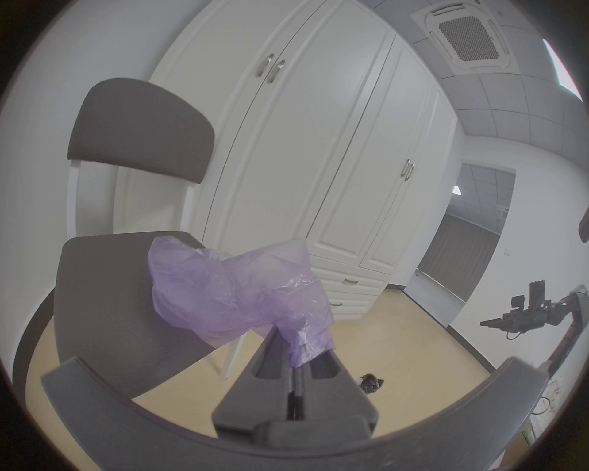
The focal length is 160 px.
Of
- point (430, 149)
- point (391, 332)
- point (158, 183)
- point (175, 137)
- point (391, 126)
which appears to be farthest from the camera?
point (391, 332)

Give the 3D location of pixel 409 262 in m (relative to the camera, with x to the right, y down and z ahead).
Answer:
(1.775, 0.394, 2.082)

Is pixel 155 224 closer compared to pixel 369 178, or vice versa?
pixel 155 224

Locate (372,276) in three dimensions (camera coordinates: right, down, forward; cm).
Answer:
(50.9, 26.2, 94.8)

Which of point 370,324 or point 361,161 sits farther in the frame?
point 370,324

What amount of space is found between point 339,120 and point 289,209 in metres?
0.410

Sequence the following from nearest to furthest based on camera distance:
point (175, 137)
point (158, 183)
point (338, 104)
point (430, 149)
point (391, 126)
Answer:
point (175, 137)
point (158, 183)
point (338, 104)
point (391, 126)
point (430, 149)

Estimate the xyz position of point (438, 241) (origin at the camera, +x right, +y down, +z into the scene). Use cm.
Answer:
(581.4, 20.8, 498.1)

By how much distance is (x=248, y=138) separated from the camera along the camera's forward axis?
472 mm

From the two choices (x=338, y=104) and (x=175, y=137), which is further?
(x=338, y=104)

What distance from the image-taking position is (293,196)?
59.9 centimetres

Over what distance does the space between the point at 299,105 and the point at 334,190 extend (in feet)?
1.172

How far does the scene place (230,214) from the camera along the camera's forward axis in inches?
21.88

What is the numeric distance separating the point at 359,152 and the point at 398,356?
132.6cm

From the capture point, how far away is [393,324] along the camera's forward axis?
1.229 meters

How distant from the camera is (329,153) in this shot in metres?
0.572

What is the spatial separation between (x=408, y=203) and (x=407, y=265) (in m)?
1.767

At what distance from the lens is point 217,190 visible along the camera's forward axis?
20.08 inches

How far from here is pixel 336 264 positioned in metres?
0.804

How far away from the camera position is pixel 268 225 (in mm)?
617

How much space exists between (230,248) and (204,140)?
0.395 metres

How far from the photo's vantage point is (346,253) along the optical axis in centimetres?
79.6

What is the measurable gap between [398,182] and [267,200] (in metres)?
0.684
